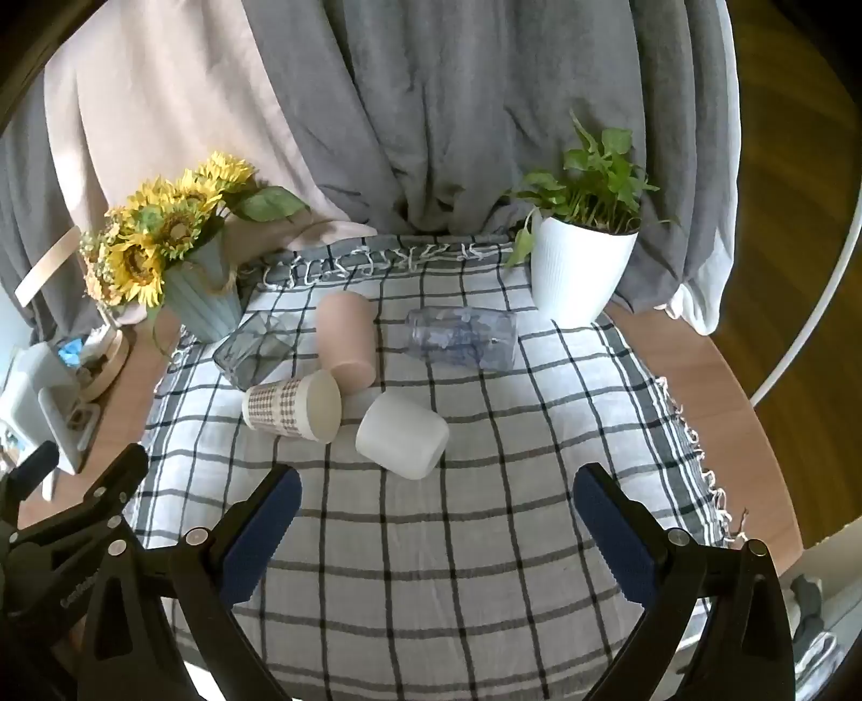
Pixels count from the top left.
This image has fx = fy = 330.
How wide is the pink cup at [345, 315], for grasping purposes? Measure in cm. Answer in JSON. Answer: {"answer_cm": 6.7}
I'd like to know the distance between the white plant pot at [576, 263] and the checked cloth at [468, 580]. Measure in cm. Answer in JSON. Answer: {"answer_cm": 35.0}
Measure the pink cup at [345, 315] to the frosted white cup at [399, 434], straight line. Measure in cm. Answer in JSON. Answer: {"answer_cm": 16.6}
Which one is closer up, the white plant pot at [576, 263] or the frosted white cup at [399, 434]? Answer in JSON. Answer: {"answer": "frosted white cup"}
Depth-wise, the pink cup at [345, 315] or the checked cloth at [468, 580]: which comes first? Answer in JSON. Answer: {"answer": "checked cloth"}
